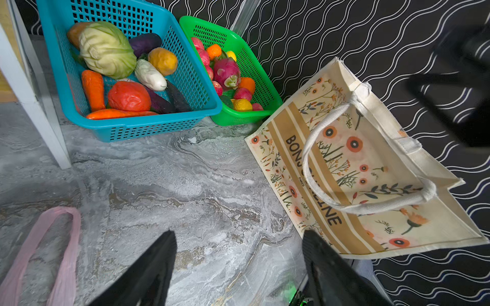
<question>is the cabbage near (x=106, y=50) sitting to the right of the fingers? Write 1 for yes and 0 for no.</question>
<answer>0</answer>
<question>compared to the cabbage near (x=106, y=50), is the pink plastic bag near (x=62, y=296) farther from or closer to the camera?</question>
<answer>closer</answer>
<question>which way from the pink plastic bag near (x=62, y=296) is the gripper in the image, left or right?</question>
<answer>right</answer>
